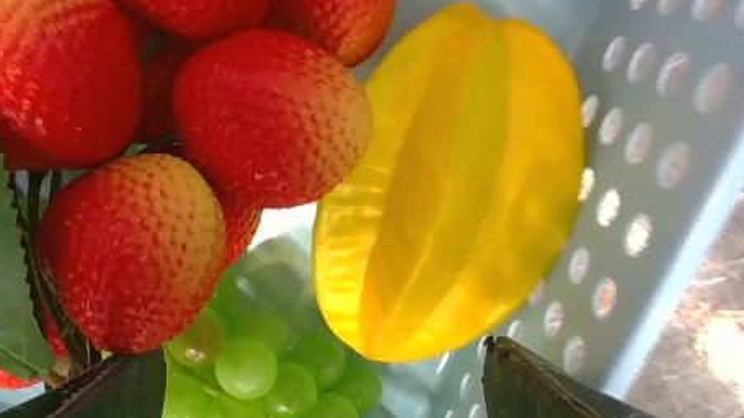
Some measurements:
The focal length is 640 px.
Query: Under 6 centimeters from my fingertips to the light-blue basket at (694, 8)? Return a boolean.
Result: false
